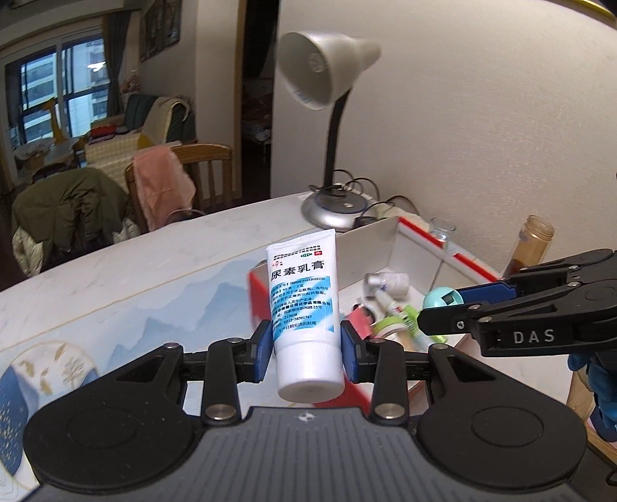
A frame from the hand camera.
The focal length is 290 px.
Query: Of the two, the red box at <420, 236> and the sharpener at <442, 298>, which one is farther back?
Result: The red box.
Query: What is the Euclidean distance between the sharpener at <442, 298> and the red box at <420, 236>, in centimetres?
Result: 27.9 centimeters.
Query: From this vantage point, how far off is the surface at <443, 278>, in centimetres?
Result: 43.1 centimeters.
